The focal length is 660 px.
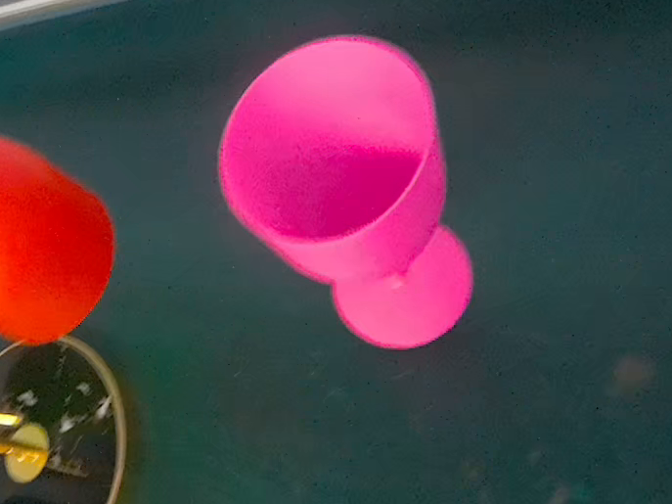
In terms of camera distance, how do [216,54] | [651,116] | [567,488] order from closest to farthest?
[567,488] → [651,116] → [216,54]

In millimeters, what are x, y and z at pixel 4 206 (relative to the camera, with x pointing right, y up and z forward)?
(-131, 17, 241)

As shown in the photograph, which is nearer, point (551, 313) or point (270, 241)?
point (270, 241)

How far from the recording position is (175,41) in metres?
0.536

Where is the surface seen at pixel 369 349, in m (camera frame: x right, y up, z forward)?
(0.015, -0.052, 0.409)

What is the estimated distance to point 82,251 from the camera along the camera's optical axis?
0.281m

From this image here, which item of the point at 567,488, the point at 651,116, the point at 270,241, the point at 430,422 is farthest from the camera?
the point at 651,116

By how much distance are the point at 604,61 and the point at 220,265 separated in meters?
0.244

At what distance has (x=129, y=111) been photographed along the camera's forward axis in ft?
1.717

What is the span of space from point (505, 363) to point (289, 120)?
172mm

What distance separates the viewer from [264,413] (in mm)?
408

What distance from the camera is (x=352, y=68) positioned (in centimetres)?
28.9

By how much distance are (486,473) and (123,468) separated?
0.210 metres

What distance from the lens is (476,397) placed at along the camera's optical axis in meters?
0.386

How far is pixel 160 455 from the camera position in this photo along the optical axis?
41.4 cm

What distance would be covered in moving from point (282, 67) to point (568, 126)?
200 millimetres

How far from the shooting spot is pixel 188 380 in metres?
0.428

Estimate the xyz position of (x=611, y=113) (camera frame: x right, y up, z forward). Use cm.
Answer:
(13.8, 7.1, 42.3)

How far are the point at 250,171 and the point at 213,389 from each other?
178 mm

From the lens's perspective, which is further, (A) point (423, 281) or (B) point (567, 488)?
(A) point (423, 281)

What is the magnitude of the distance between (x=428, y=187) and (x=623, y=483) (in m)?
0.174

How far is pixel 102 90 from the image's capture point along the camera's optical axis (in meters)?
0.541
